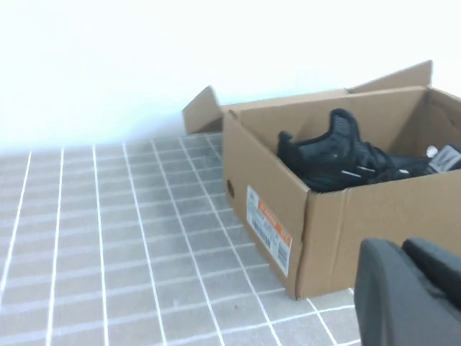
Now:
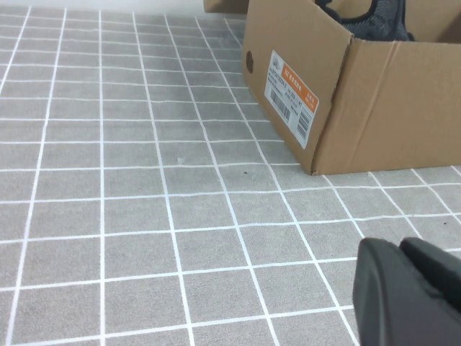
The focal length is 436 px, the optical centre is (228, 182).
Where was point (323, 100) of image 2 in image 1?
[295, 238]
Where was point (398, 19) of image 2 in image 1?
[354, 139]
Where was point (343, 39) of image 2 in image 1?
[301, 194]
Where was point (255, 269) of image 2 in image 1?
out of view
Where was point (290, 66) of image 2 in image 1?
[264, 203]
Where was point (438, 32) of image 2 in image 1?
[396, 131]
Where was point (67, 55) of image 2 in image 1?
[68, 200]
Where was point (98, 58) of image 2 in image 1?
[96, 200]
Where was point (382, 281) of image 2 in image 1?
on the gripper
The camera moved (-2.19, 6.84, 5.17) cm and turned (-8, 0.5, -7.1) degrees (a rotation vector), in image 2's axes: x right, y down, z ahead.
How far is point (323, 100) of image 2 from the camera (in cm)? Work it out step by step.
Same point in image 1: (295, 238)
Lens distortion: small
Without the rotation = (295, 238) rotated by (8, -0.5, 7.1) degrees = (287, 184)
Shift in y = 184 - 100 = 84 px
Pixels from centre = 184 - 182 = 2 px
Depth = (focal length * move down - pixels from centre * move ahead) / shift = (436 * 6.84 - 2 * 5.17) / 84 = (2982.24 - 10.34) / 84 = 2971.9 / 84 = 35.4 cm
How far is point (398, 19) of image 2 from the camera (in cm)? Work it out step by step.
Same point in image 1: (354, 139)
Lens distortion: small
Without the rotation = (354, 139) rotated by (8, -0.5, 7.1) degrees = (361, 93)
Shift in y = 93 - 19 = 74 px
Pixels from centre = 93 - 182 = -89 px
Depth = (focal length * move down - pixels from centre * move ahead) / shift = (436 * 6.84 - (-89) * 5.17) / 74 = (2982.24 - (-460.13)) / 74 = 3442.37 / 74 = 46.5 cm
